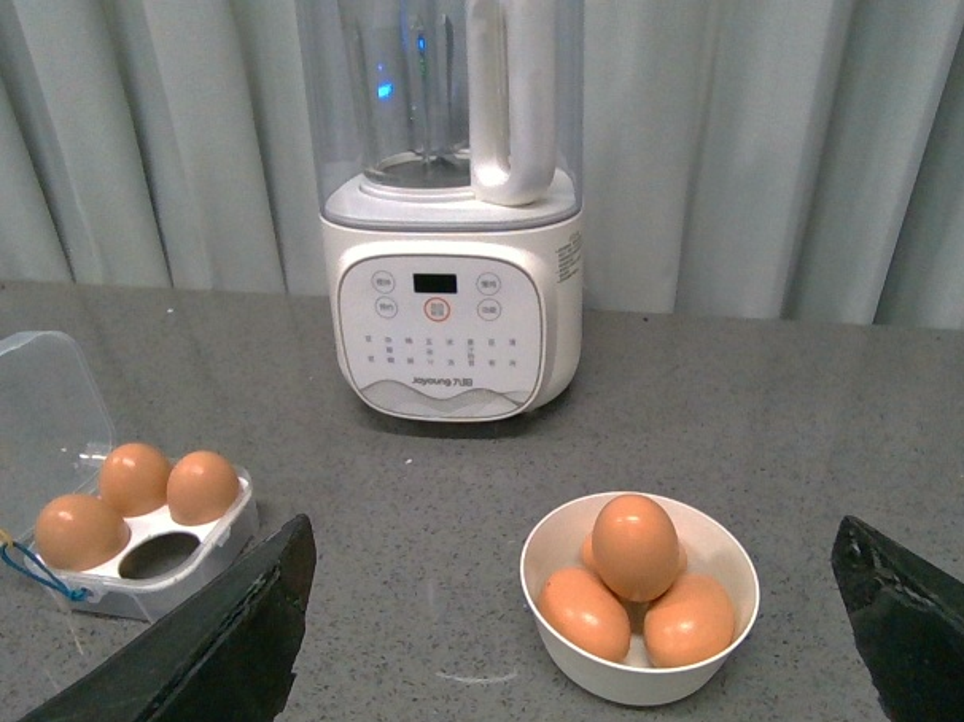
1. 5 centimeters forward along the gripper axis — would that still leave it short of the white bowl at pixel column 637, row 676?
yep
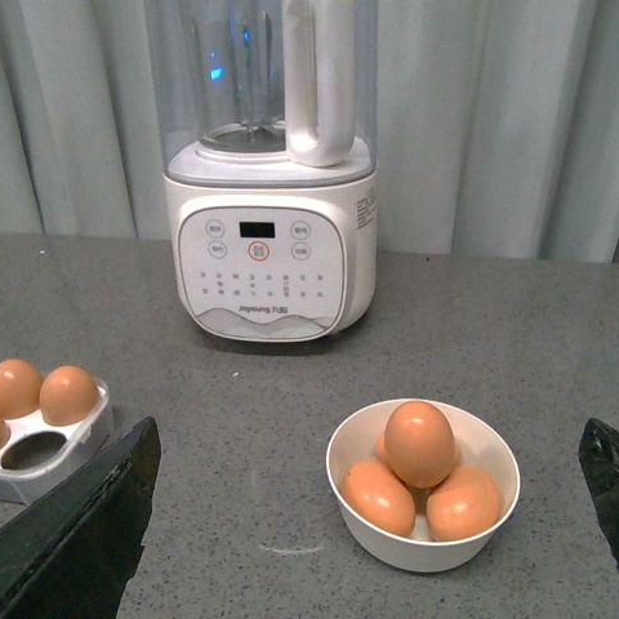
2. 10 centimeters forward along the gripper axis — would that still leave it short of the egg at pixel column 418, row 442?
yep
